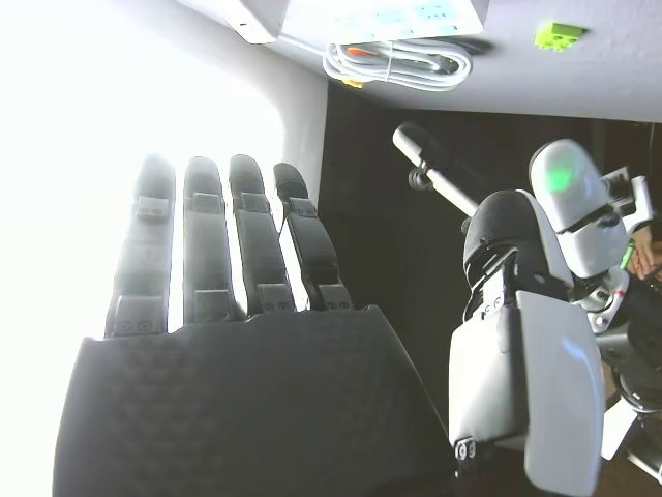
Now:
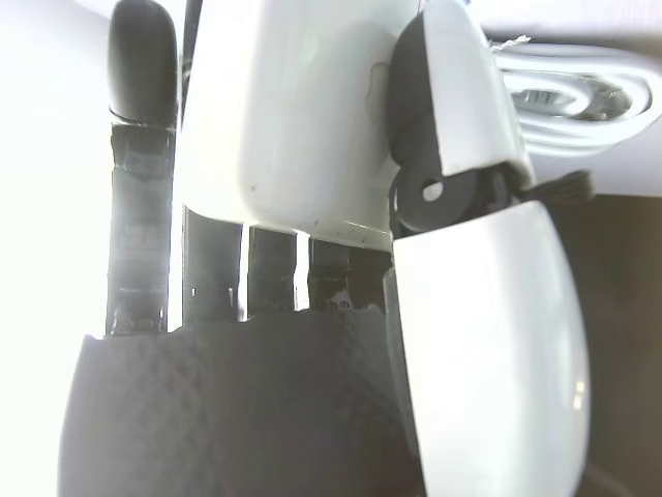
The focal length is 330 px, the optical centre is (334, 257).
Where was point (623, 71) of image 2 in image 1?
[451, 53]
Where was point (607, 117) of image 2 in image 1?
[450, 72]
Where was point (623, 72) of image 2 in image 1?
[451, 54]
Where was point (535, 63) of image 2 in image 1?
[413, 48]
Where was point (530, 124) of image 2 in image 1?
[416, 74]
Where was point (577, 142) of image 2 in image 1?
[437, 84]
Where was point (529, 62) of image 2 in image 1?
[411, 47]
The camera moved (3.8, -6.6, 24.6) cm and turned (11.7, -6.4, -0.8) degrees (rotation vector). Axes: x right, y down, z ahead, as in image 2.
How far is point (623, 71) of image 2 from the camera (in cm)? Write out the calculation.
In image 1: (451, 53)
Lens distortion: too large to triangulate
Depth by eye: about 15.4 cm
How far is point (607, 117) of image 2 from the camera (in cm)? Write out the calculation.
In image 1: (450, 72)
Lens distortion: too large to triangulate
Depth by eye: about 18.3 cm
